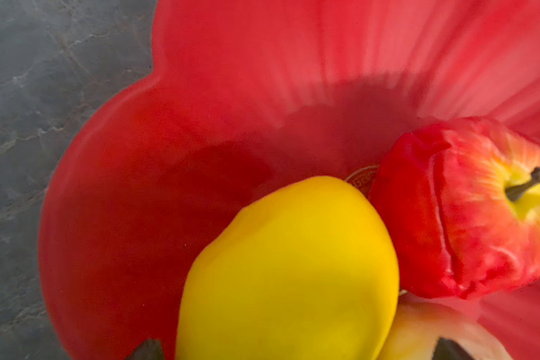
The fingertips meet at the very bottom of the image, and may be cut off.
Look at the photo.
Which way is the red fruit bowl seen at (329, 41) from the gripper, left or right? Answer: right
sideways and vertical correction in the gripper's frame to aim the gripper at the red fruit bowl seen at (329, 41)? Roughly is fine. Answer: 2 cm to the right, 5 cm up
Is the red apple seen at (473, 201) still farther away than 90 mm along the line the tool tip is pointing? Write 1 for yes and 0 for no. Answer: 0
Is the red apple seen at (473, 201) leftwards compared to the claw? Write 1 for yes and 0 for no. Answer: 0
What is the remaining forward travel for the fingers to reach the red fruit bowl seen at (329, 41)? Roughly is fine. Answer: 11 cm
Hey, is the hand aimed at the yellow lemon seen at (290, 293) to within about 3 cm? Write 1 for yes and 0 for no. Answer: 1
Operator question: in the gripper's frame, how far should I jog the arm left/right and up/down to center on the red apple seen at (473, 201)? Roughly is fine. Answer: 6 cm to the right, 2 cm up
